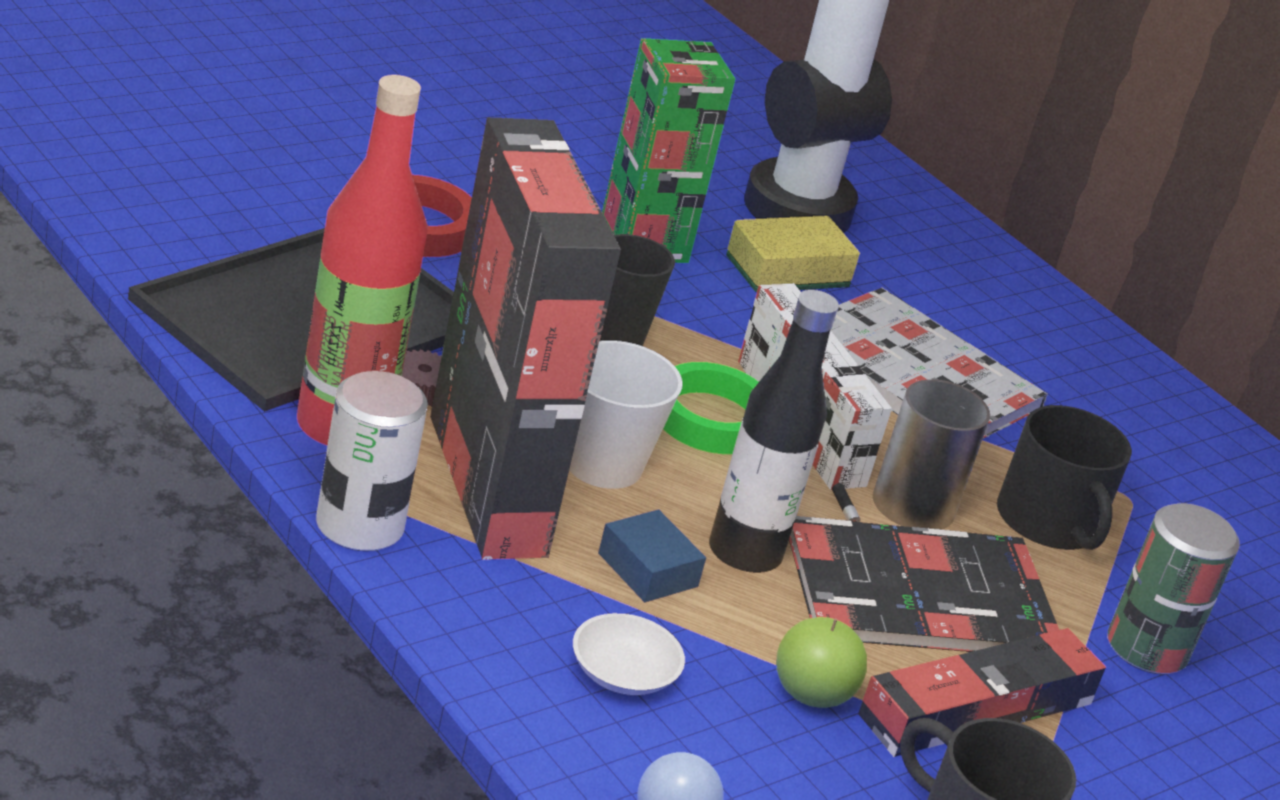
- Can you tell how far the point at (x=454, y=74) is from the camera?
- Approximately 2.37 m.
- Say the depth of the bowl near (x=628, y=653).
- Approximately 1.67 m.
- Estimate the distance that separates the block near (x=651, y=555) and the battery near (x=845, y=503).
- Around 0.22 m.
